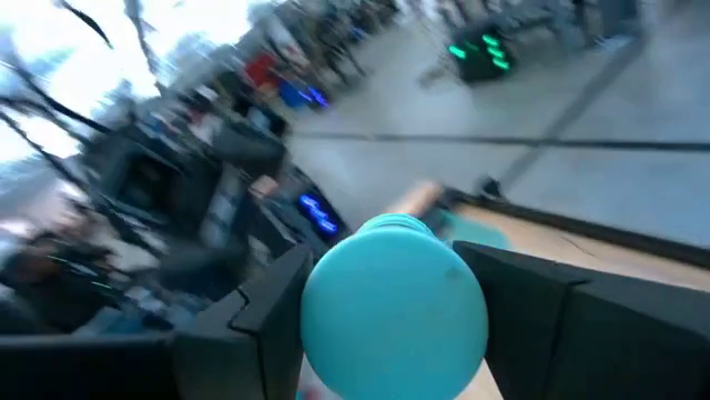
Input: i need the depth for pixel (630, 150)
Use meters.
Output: around 1.80 m
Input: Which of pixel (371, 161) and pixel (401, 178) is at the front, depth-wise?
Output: pixel (401, 178)
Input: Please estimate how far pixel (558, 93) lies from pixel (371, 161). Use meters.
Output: around 1.72 m
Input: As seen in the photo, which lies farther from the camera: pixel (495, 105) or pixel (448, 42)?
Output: pixel (448, 42)
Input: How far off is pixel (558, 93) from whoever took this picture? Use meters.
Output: around 2.61 m
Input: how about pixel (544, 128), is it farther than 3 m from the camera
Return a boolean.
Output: false
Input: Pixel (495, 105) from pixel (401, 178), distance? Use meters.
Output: around 1.02 m
